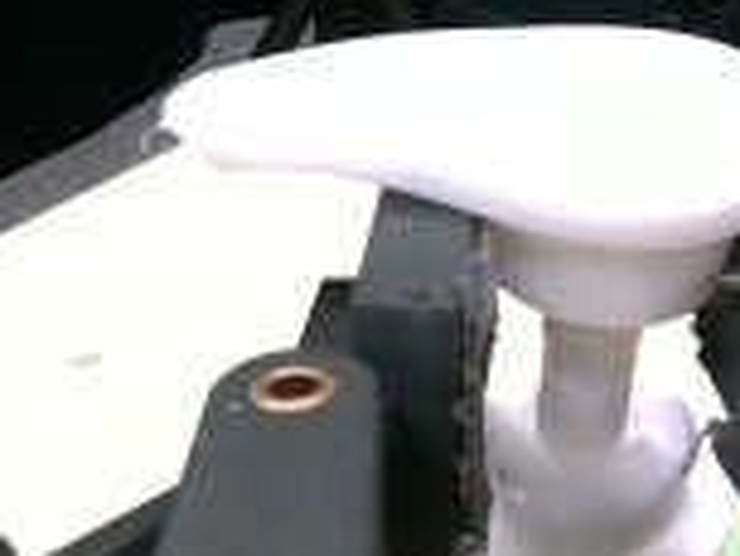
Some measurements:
Question: What's farther from the viewpoint: point [311, 248] or point [665, 292]?
Answer: point [311, 248]

Question: Quick one: point [21, 84] nearer the lens than point [655, 495]? Yes or no?
Answer: no

Question: Guess how far point [437, 292] is from the lens. I need it in centimetres.
Answer: roughly 7.9 cm

